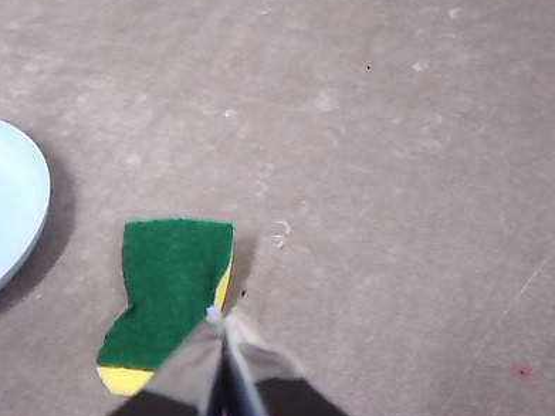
The estimated distance from point (286, 392) to the cloth at (165, 294) is 26.5 cm.
Measured in 3D, the distance from point (119, 314) to point (217, 354) is 25.6 cm.
The distance between the lens and the cloth at (165, 294) is 35.3 cm.
Point (464, 193) sits deeper in the scene than point (127, 321), by 9.7 cm.
Measured point to point, point (464, 193) and point (127, 321) are 24.0 cm apart.
